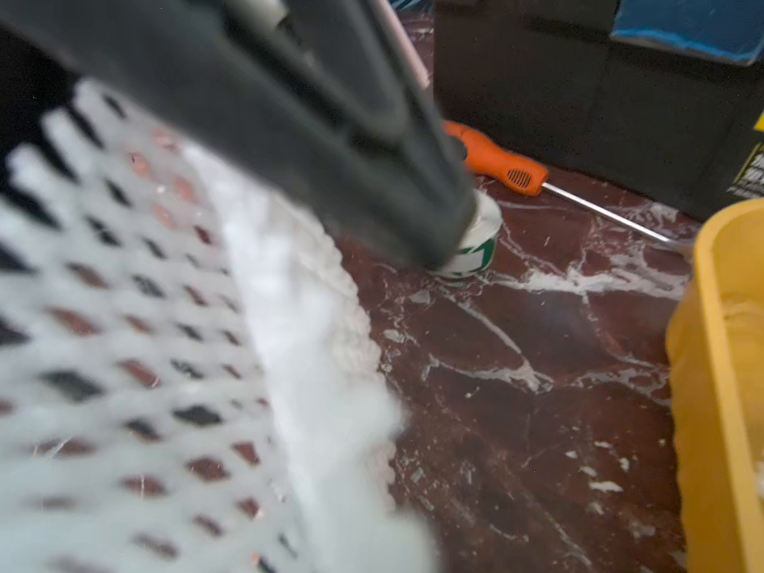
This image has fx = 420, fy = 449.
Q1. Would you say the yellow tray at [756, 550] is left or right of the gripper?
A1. right

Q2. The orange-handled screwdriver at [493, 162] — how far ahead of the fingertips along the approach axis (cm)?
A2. 25.1 cm

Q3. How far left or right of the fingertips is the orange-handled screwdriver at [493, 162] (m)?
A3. 0.124 m to the right

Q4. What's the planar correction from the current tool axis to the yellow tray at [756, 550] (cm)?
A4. 11.9 cm to the right, 2.8 cm down

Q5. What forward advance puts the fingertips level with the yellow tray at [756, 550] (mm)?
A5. 11 mm

